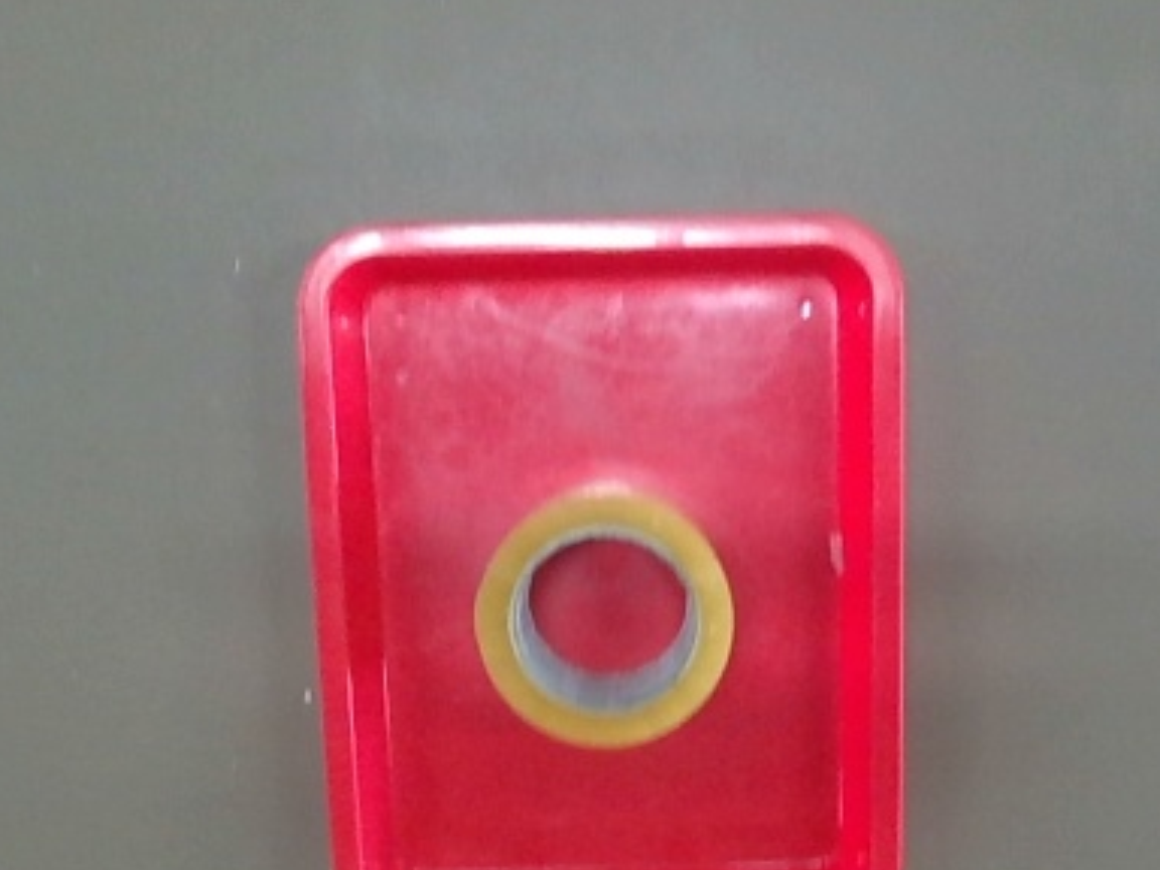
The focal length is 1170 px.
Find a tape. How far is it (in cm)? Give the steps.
Pixel: (587, 708)
Endpoints: (547, 504), (662, 734)
Span in pixels = √((662 - 547)² + (734 - 504)²) = 257 px
Real span ≈ 11.3 cm
Distance = focal length × real span / span in pixels = 1170 × 11.3 / 257 = 51.4 cm
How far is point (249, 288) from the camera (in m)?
0.537
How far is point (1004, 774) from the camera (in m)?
0.568
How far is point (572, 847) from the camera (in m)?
0.571
